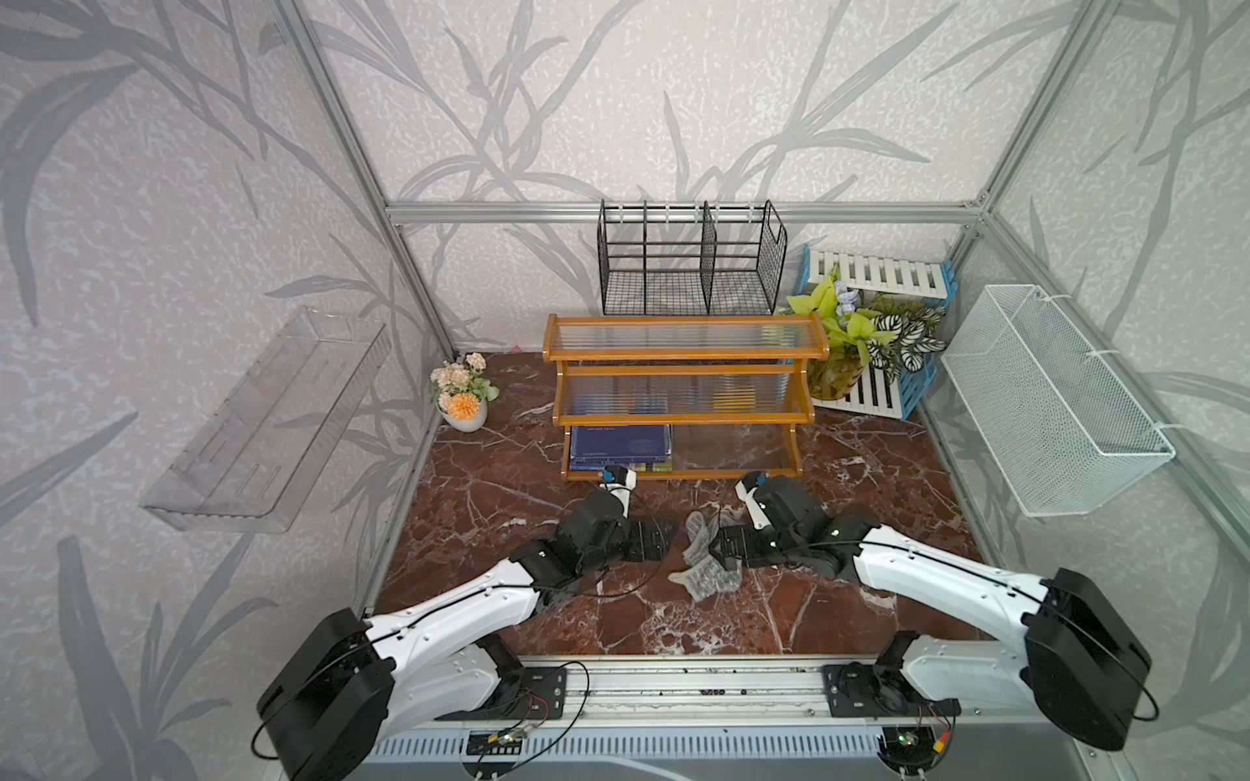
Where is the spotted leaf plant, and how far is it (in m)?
(915, 339), 0.899 m
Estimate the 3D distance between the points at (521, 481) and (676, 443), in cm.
33.8
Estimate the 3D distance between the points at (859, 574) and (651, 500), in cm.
46.8
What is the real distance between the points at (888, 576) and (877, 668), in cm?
22.0
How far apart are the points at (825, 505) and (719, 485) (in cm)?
21.3
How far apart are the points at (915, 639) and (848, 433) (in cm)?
49.1
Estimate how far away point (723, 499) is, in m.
0.973
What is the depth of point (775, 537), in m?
0.714
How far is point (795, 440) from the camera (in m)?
1.011
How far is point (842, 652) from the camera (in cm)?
79.3
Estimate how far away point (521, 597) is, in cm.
55.3
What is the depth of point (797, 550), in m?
0.676
